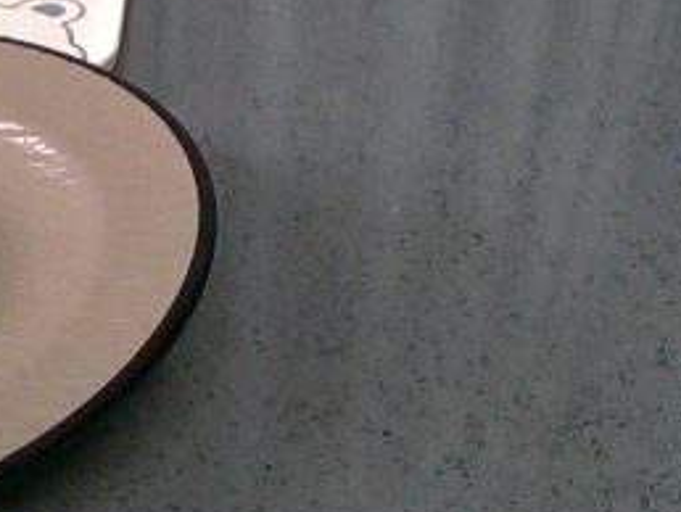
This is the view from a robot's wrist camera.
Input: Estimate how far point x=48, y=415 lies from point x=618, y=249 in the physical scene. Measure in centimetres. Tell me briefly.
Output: Straight-line distance, point x=618, y=249 to point x=48, y=415: 21.9 centimetres.
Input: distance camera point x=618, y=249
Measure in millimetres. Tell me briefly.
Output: Seen from the camera, point x=618, y=249 lies at a depth of 371 millimetres.
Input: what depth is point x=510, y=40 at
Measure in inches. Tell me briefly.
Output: Point x=510, y=40 lies at roughly 19.7 inches from the camera.
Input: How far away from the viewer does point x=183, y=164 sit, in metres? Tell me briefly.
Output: The range from the camera to point x=183, y=164 is 0.293 metres.
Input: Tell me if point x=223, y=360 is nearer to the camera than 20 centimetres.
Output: Nope
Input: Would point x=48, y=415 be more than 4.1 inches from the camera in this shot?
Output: Yep
